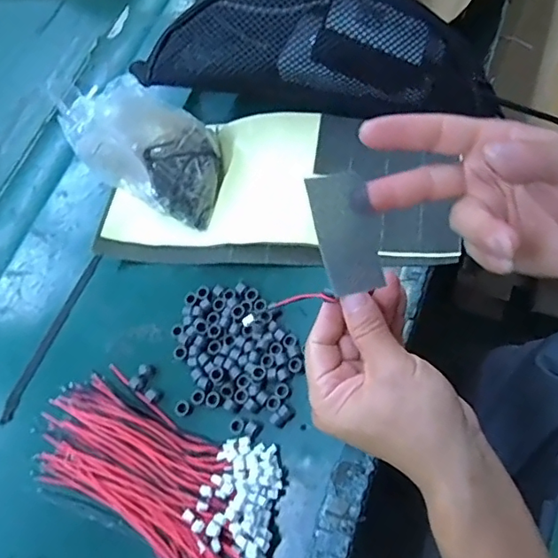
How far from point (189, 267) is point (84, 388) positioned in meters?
0.117

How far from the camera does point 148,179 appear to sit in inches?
16.73

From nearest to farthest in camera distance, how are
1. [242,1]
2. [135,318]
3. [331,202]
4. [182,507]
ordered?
1. [331,202]
2. [182,507]
3. [242,1]
4. [135,318]

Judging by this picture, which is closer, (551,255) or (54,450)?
(551,255)

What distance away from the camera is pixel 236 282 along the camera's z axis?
1.396 feet

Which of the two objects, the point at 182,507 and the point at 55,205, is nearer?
the point at 182,507

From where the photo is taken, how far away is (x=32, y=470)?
420 mm

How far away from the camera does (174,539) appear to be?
360 mm

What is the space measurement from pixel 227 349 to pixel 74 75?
34.2cm

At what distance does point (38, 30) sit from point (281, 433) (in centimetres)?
54.8

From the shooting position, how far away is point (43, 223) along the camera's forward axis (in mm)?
499

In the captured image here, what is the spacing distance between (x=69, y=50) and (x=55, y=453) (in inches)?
16.41

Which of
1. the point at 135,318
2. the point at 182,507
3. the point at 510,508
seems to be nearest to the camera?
the point at 510,508

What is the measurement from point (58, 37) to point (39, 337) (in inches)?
14.27

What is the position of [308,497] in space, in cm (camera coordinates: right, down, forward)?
(2.2, 14.3, 36.6)

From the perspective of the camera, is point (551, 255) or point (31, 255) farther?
point (31, 255)

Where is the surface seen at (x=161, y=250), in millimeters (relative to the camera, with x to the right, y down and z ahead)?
(-94, -26, 454)

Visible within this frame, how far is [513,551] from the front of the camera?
277 mm

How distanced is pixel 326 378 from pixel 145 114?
244 mm

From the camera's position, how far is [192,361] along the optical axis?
1.344ft

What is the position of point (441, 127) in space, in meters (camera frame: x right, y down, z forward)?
(0.084, -0.078, 0.258)

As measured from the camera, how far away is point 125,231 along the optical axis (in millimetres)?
510

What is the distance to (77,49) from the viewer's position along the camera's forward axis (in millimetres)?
578
